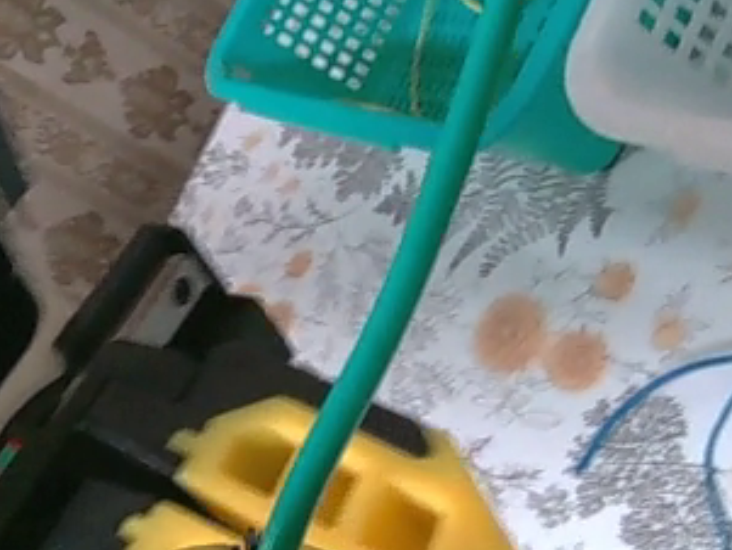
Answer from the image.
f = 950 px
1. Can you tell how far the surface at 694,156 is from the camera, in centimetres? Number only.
31.8
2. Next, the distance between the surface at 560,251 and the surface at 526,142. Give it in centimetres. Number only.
7.4
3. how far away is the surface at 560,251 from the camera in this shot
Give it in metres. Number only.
0.473
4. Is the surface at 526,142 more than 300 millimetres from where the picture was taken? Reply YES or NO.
YES
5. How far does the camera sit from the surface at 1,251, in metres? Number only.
0.127
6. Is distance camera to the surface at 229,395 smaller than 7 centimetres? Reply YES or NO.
NO
